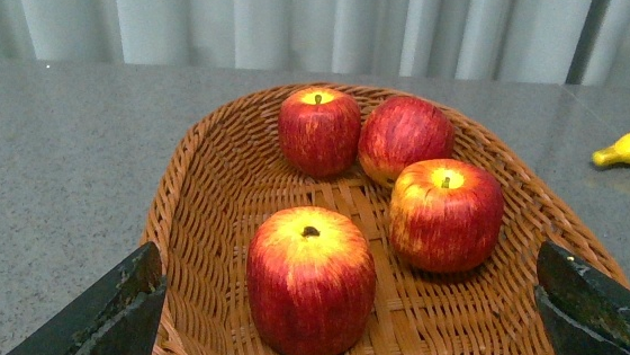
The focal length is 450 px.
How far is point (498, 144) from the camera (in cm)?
33.5
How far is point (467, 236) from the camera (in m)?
0.26
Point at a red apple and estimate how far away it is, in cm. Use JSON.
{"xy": [309, 263], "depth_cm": 21.1}
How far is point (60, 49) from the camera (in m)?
0.67
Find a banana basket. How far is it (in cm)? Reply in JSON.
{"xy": [452, 345], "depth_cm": 24.4}
